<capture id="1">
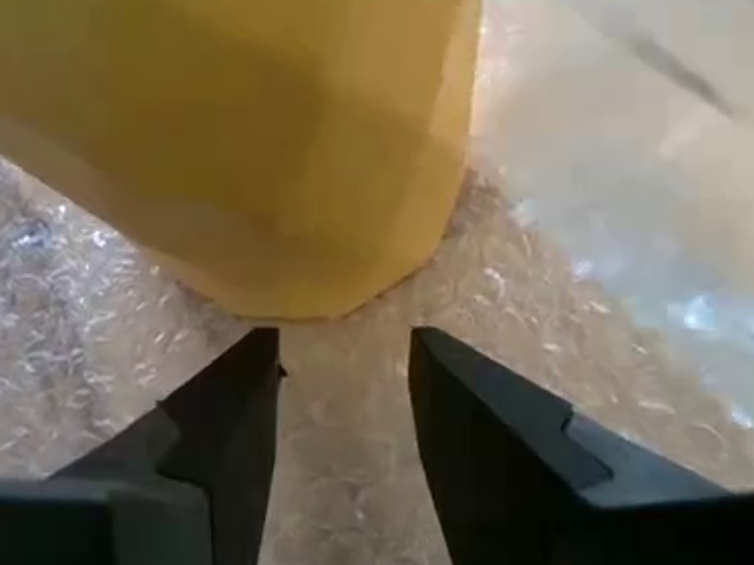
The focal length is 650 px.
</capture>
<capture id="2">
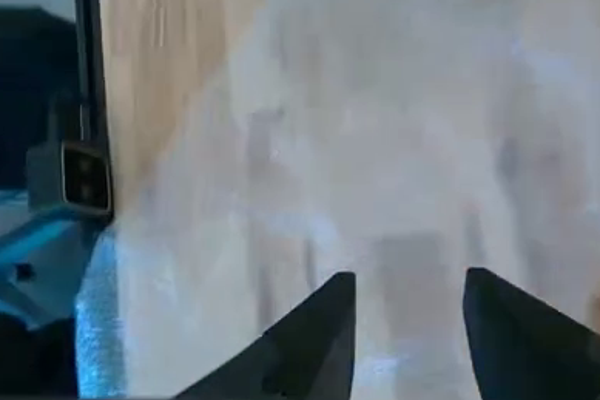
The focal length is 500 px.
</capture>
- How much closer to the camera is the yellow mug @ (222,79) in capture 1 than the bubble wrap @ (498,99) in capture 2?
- 26.7 cm.
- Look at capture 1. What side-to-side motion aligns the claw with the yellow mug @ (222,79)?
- Left 1.7 cm.
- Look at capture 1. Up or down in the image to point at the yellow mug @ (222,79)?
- Up.
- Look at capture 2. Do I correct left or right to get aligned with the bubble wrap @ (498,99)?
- Right.
